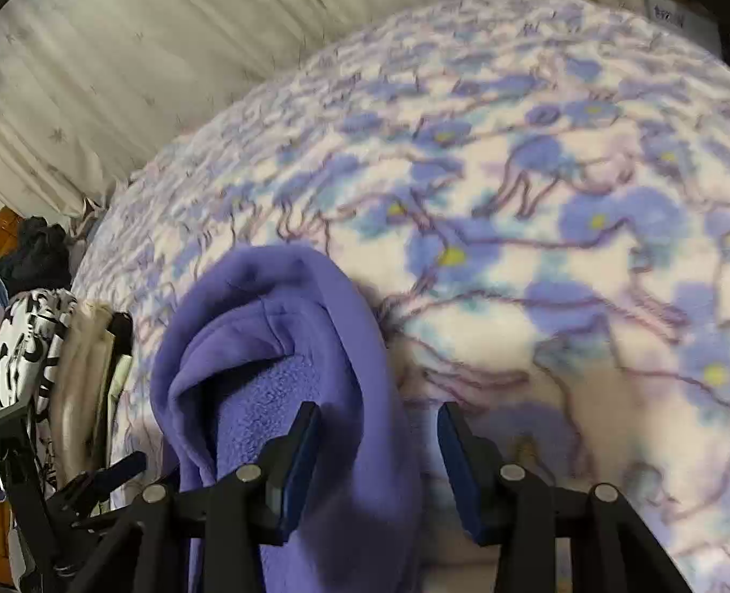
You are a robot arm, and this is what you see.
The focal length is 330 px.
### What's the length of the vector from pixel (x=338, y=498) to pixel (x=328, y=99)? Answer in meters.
0.448

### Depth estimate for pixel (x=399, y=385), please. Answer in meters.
0.160

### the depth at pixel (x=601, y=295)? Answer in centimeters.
13.4

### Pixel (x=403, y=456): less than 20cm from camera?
yes

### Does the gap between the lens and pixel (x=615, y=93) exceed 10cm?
yes

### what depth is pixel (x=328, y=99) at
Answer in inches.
15.3

